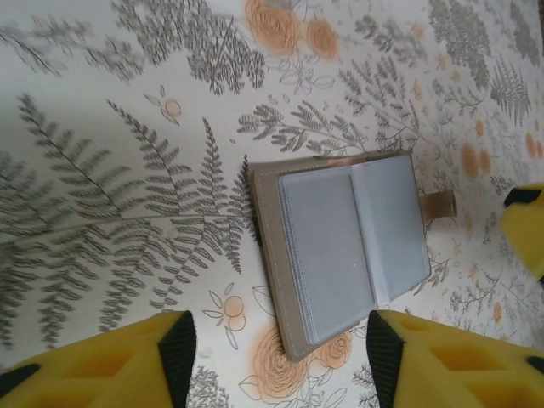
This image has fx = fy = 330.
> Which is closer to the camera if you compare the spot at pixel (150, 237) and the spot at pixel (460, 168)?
spot at pixel (150, 237)
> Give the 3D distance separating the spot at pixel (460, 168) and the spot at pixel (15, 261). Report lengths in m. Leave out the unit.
0.356
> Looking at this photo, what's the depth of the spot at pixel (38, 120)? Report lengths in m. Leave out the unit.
0.123
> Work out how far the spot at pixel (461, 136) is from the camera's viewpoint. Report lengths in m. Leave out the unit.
0.342
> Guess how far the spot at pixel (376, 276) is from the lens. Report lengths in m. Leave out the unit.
0.215
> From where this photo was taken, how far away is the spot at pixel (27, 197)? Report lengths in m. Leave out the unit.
0.118
